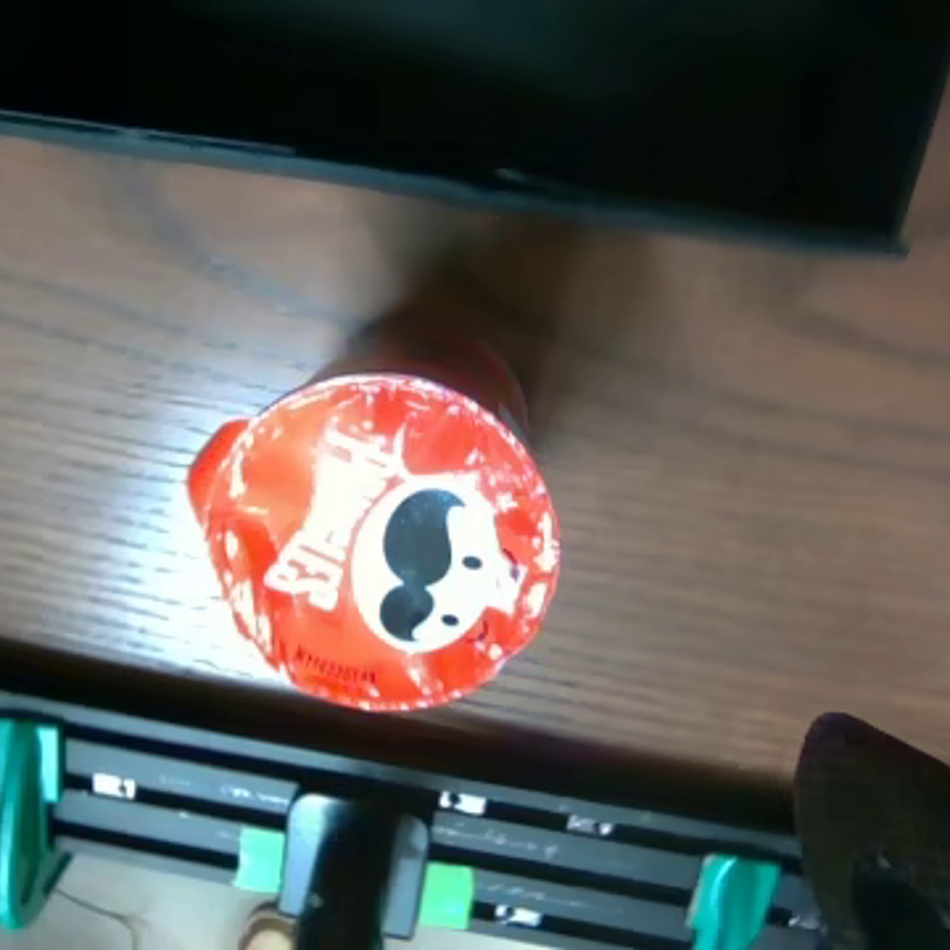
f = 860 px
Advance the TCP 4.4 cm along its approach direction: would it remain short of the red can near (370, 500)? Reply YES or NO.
YES

